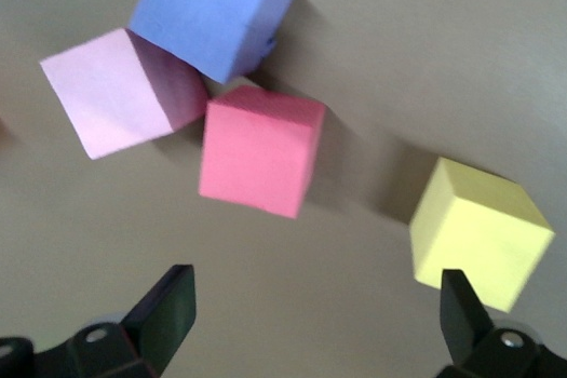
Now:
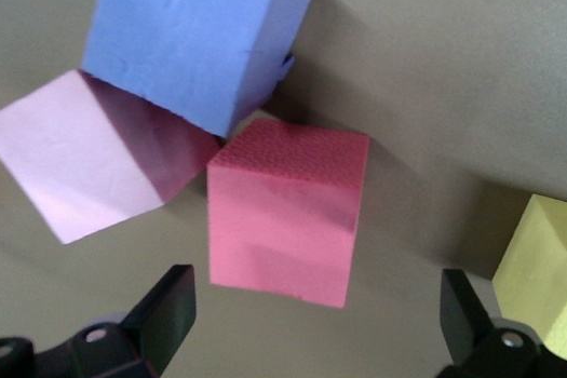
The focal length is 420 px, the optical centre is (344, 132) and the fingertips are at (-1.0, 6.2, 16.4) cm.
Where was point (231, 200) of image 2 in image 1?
[222, 130]
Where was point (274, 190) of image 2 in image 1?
[254, 124]
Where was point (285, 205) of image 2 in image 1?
[261, 135]
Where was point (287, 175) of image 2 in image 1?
[264, 114]
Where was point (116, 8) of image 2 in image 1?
out of view
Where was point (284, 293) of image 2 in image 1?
[252, 204]
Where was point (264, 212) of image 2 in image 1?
[245, 140]
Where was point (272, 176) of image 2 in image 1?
[253, 114]
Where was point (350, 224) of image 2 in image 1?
[305, 152]
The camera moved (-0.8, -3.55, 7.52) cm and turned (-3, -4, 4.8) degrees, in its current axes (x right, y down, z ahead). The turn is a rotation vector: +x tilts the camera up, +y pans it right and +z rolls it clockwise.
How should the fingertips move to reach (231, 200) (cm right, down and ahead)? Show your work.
Match in image 1: (222, 130)
Lens distortion: small
With the camera's turn undone = (222, 130) rotated by (3, 4, -4.8) degrees = (252, 117)
Disparity in y = 117 − 200 = -83 px
Pixels from centre = 117 − 132 = -15 px
Depth = (focal length × move down − pixels from centre × move ahead) ÷ disparity = (420 × (-3.55) − (-15) × 7.52) ÷ (-83) = (-1491 − (-112.8)) ÷ (-83) = -1378.2 ÷ (-83) = 16.6 cm
Right of the camera = (x − centre x) × depth ÷ focal length = (231 − 344) × 16.6 ÷ 420 = -4.5 cm
Down from the camera = (y − centre y) × depth ÷ focal length = (200 − 132) × 16.6 ÷ 420 = 2.7 cm
From the fingertips = (right, down, depth) − fingertips = (-4.5, 2.7, 16.6) − (-1.0, 6.2, 16.4) = (-3.5, -3.5, 0.2) cm
Would the fingertips close on that exact spot? no
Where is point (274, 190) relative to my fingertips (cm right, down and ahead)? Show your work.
Match in image 1: (254, 124)
Lens distortion: small
With the camera's turn undone = (254, 124) rotated by (3, 4, -4.8) degrees = (283, 108)
Disparity in y = 108 − 190 = -82 px
Pixels from centre = 108 − 132 = -24 px
Depth = (focal length × move down − pixels from centre × move ahead) ÷ disparity = (420 × (-3.55) − (-24) × 7.52) ÷ (-82) = (-1491 − (-180.48)) ÷ (-82) = -1310.52 ÷ (-82) = 16.0 cm
Right of the camera = (x − centre x) × depth ÷ focal length = (274 − 344) × 16.0 ÷ 420 = -2.7 cm
Down from the camera = (y − centre y) × depth ÷ focal length = (190 − 132) × 16.0 ÷ 420 = 2.2 cm
From the fingertips = (right, down, depth) − fingertips = (-2.7, 2.2, 16.0) − (-1.0, 6.2, 16.4) = (-1.7, -4.0, -0.4) cm
Would the fingertips close on that exact spot? no
